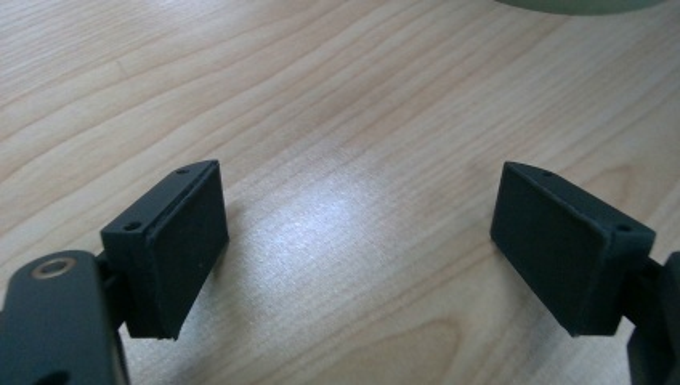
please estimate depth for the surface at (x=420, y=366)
89 millimeters
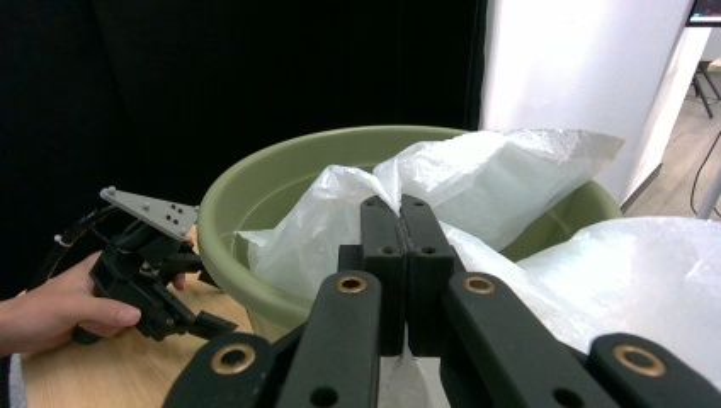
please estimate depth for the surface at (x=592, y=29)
1464 millimeters
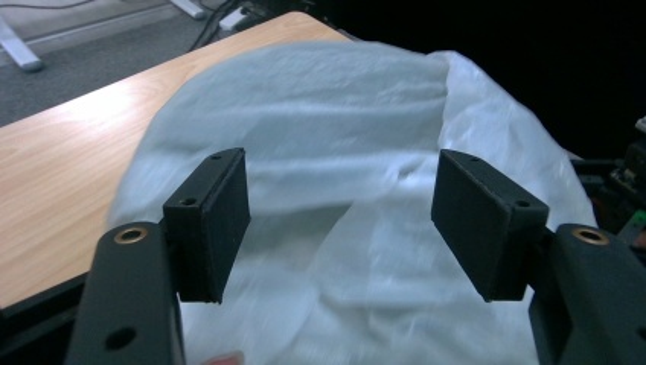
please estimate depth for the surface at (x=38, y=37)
1390 millimeters
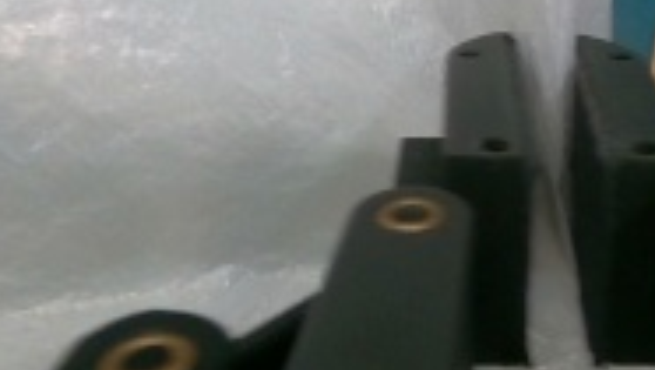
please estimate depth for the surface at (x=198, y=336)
60 millimeters
